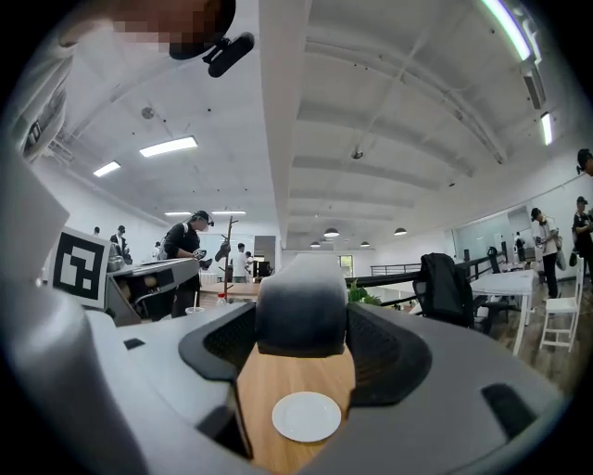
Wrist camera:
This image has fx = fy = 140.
> Give me the direct distance from pixel (384, 145) to pixel (294, 213). I need it in metres. Answer in JSON.
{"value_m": 4.16}
> What is the true 3D distance from pixel (324, 107) to pixel (402, 280) in metres? Answer in JSON.
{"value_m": 2.71}
> Would pixel (253, 145) be more than 4 meters from the camera in this shot? Answer in JSON.
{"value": false}
> Which is nearer to the camera, would you say: pixel (402, 280) or pixel (324, 107)? Answer in JSON.
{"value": "pixel (402, 280)"}
> Pixel (294, 213) — depth in metres? Answer in JSON.
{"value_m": 5.96}
> whether pixel (384, 145) is farther from the viewer than pixel (233, 228)
Answer in JSON.
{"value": false}
> I'd like the distance from the camera to pixel (240, 162). I need it in metres. Answer in JSON.
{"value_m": 3.29}
